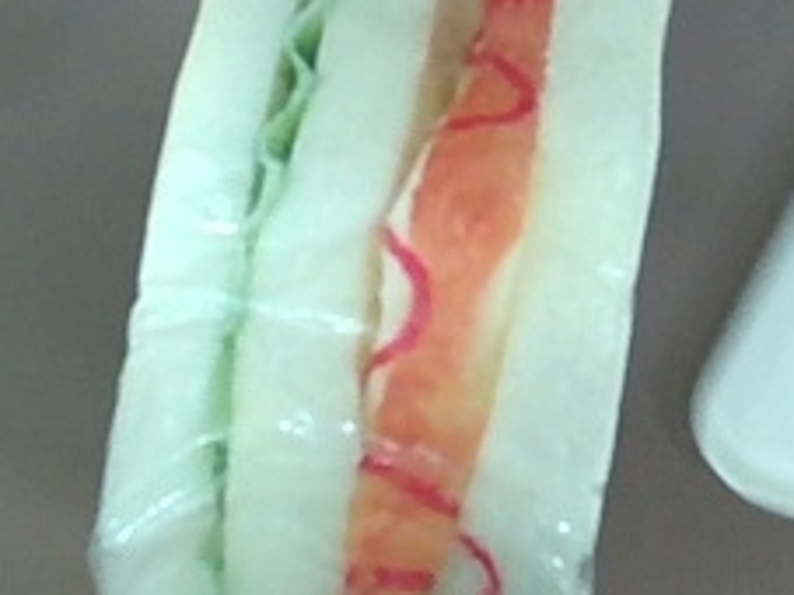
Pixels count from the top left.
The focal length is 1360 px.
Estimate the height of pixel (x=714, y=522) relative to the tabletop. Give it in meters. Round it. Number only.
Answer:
0.00
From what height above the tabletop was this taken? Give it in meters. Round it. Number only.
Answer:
0.38
